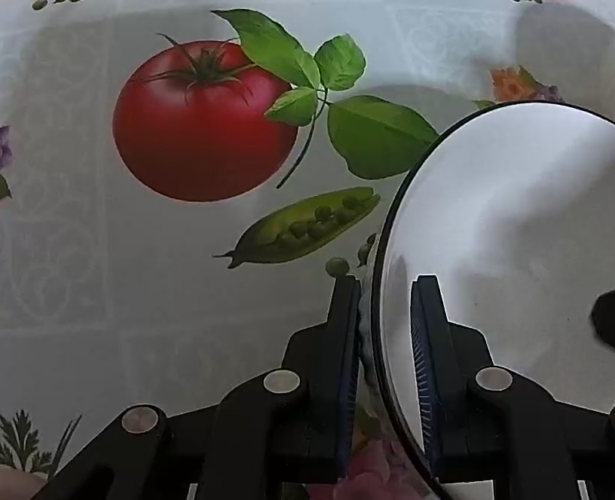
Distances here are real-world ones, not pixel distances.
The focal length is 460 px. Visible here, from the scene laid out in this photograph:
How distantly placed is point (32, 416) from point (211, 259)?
8.3cm

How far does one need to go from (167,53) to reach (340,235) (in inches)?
3.87

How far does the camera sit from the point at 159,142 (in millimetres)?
156

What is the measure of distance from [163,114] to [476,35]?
0.150 meters

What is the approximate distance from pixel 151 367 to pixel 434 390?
91mm

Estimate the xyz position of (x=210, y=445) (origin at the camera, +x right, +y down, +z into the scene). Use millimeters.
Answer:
(-16, 32, 70)

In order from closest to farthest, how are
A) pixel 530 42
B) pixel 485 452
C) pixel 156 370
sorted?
pixel 485 452 < pixel 156 370 < pixel 530 42

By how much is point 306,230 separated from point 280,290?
22 mm

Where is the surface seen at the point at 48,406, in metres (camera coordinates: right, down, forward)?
(-0.084, 0.053, 0.127)

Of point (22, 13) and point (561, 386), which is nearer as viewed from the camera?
point (561, 386)

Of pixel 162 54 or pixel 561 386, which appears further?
pixel 162 54

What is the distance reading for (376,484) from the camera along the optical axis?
0.136 metres

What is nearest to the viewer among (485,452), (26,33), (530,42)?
(485,452)

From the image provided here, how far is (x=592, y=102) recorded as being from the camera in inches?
7.81

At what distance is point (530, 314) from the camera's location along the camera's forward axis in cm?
14.8

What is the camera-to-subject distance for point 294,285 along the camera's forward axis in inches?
5.94

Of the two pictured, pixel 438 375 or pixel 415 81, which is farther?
pixel 415 81

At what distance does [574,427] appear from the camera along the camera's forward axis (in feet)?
0.221

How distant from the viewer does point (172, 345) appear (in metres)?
0.140

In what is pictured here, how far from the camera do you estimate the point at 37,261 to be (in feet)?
0.454

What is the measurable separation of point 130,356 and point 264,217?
6.4cm

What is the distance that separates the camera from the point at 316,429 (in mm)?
78

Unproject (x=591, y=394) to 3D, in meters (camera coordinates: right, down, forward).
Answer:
(0.094, 0.055, 0.134)
